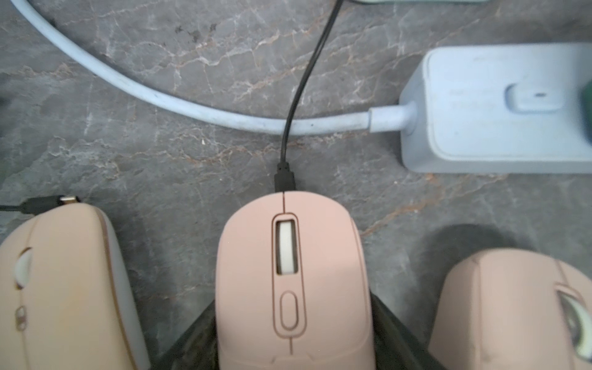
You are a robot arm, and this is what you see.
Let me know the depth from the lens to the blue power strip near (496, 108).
7.8 cm
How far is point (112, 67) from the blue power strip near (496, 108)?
19.0 cm
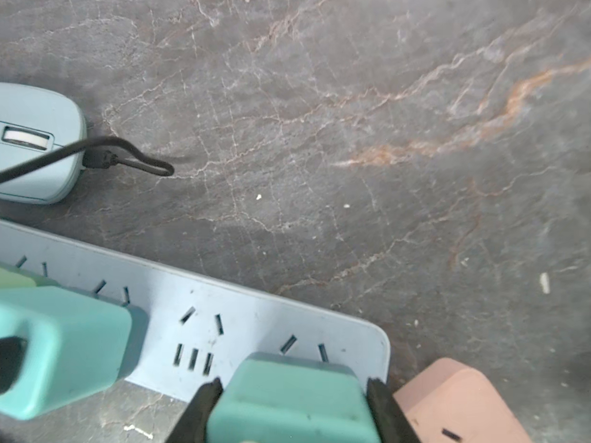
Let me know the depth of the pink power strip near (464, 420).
12.3 cm
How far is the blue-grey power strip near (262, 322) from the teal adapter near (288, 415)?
5.1 cm
